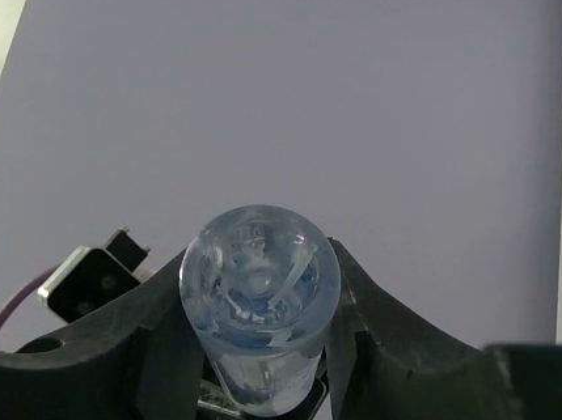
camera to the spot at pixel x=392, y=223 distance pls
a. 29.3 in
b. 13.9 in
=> a
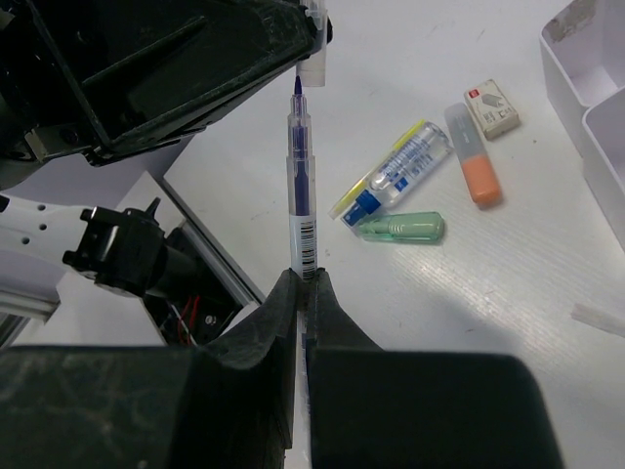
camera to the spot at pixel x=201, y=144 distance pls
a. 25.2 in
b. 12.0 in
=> a
